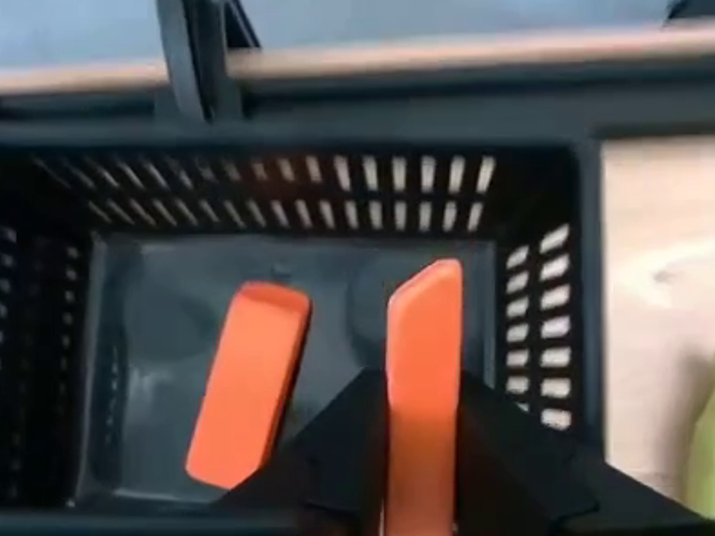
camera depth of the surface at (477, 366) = 17.3 centimeters.
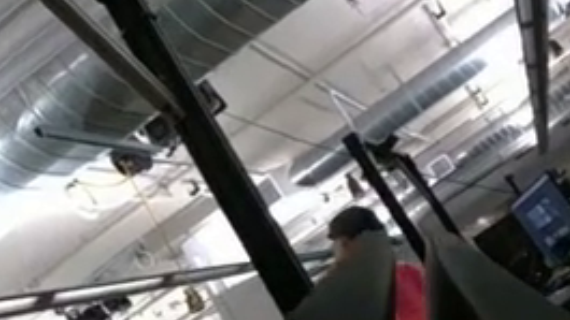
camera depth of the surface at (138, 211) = 442.5 centimeters.
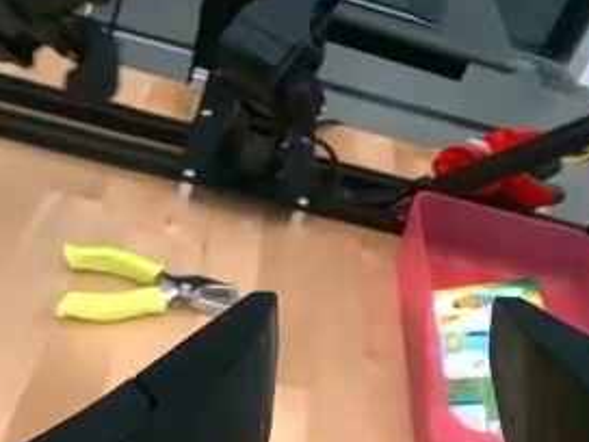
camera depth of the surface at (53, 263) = 54.3 centimeters.
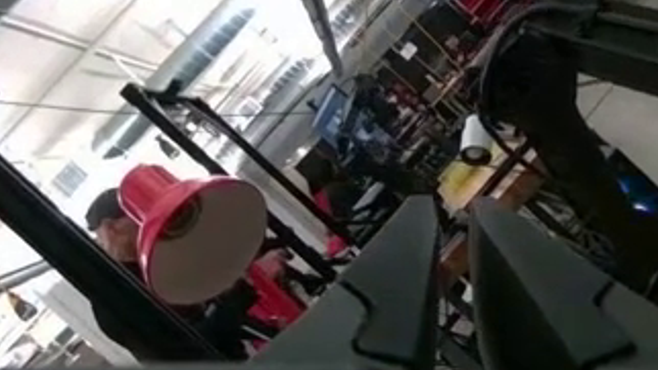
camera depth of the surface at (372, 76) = 512.8 centimeters.
